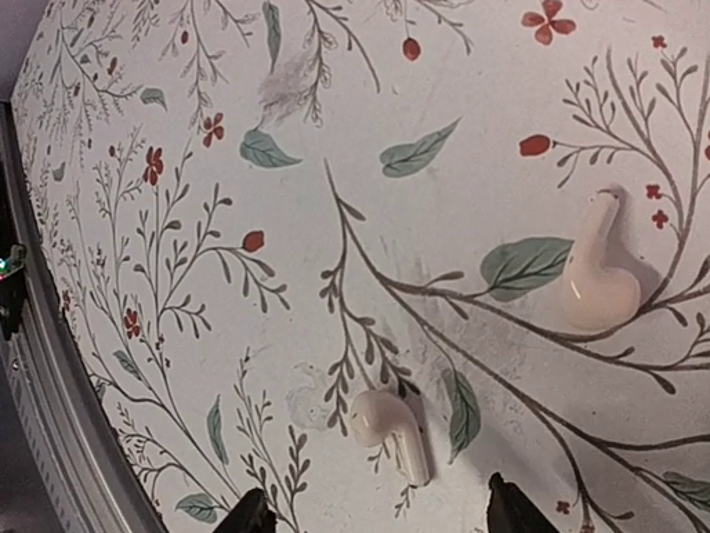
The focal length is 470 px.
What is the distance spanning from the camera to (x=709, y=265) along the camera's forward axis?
0.086 meters

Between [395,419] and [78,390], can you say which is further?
[78,390]

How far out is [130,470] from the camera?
220 millimetres

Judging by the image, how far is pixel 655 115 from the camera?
0.093m

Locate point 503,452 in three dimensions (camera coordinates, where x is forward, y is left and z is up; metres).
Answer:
(0.113, -0.039, -0.049)

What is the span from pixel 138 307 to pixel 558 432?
0.617 feet

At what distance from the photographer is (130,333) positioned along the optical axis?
0.215 metres

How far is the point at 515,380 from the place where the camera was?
0.112 m

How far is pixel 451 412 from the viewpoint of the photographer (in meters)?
0.122

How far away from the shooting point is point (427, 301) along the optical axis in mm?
127

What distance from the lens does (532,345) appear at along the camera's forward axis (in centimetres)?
11.0

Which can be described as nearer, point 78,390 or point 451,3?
point 451,3

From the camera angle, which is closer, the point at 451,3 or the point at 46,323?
the point at 451,3

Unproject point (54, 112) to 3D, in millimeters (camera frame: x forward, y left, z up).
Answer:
(302, 234, 118)

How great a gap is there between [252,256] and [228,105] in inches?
2.48

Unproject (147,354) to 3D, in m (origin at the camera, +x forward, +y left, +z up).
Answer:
(0.206, 0.098, -0.041)

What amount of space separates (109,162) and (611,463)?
10.41 inches

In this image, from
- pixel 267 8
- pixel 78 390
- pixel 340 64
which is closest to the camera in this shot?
pixel 340 64

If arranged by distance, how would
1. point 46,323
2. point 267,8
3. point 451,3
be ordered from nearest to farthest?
1. point 451,3
2. point 267,8
3. point 46,323

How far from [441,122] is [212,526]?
0.186 meters

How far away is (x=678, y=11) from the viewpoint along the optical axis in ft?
0.287

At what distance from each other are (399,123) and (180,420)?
6.01 inches
